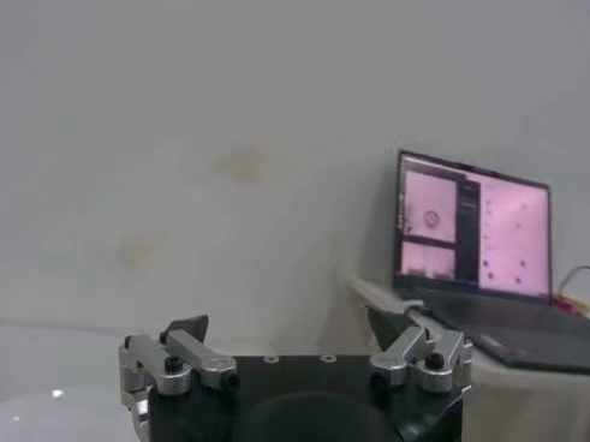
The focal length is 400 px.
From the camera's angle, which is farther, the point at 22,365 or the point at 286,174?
the point at 286,174

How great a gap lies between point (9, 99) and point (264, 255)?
0.474 m

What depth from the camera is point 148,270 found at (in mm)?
656

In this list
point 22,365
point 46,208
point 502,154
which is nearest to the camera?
point 22,365

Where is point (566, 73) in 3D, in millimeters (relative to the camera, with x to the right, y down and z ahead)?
(569, -308, 862)

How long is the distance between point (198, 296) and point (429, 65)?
605 mm

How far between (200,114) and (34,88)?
252 millimetres

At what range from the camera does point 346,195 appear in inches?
29.48

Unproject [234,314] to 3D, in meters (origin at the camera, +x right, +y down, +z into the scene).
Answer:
(-0.110, 0.169, 0.712)

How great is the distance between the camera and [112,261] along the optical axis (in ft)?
2.087

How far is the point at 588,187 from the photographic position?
0.921 metres

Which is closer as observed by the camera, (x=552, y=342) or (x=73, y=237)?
(x=552, y=342)

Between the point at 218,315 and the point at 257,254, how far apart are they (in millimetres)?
131

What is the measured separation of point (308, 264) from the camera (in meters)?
0.743

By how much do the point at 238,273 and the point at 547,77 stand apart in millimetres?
749

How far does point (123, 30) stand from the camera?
0.603 meters

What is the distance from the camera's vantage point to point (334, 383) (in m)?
0.147

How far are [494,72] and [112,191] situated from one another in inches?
29.79

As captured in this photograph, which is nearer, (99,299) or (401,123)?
(99,299)

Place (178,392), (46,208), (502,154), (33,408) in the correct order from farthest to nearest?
1. (502,154)
2. (46,208)
3. (33,408)
4. (178,392)

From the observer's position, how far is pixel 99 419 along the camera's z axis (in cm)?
41.8

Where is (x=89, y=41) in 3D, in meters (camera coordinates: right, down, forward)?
(-0.316, -0.276, 0.591)

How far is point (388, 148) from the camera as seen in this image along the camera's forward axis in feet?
2.499
